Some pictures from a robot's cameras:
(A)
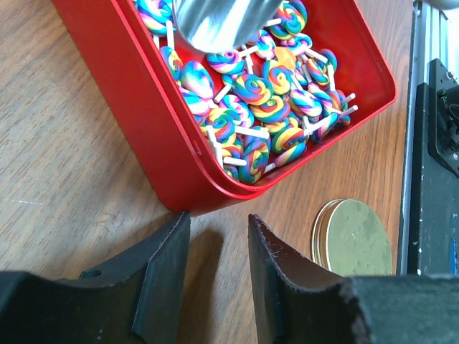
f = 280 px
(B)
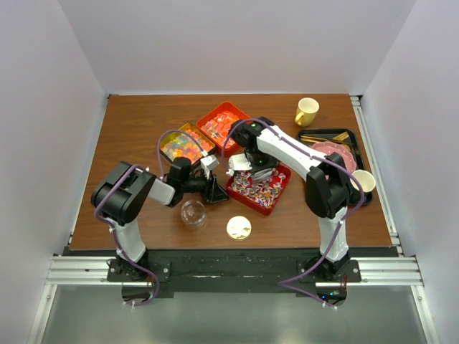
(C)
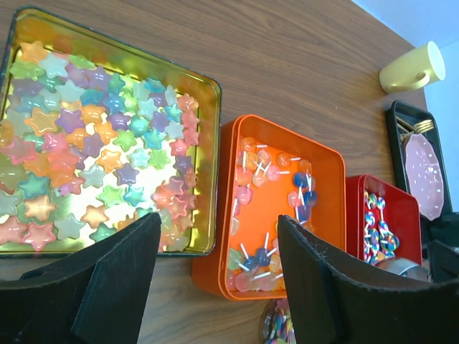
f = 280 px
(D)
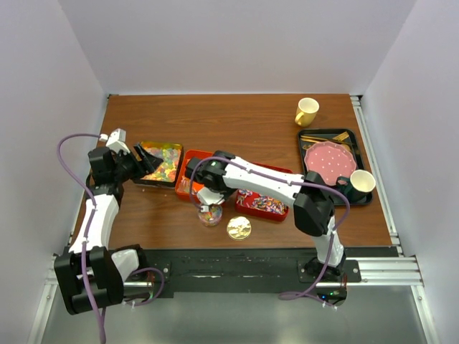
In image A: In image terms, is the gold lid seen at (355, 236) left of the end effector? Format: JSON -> {"answer": false}
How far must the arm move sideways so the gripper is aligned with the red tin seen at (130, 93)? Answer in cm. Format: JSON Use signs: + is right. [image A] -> {"right_cm": -3.9}
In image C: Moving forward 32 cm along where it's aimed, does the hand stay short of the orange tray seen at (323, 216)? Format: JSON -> {"answer": false}
